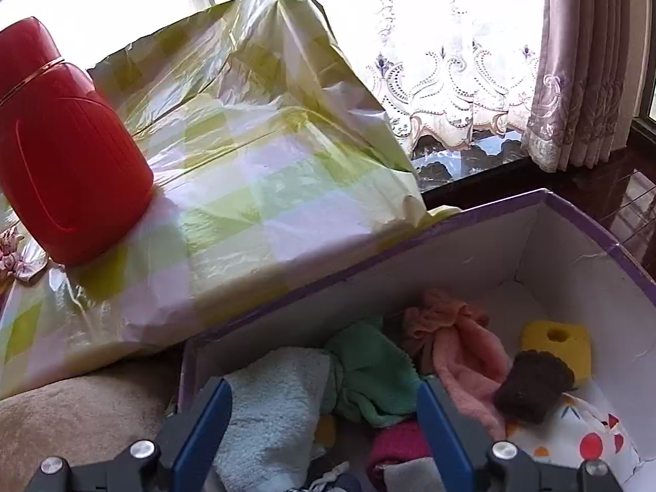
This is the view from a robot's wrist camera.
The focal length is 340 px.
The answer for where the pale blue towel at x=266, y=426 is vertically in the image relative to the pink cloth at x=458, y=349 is down.
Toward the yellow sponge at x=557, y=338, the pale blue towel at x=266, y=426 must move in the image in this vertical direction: up.
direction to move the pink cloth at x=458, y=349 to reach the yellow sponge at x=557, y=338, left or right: right
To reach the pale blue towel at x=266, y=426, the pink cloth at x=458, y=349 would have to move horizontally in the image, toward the left.
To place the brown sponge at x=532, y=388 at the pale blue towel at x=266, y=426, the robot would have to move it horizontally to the left in the image.
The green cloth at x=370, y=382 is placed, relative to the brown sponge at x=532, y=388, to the left in this shot.
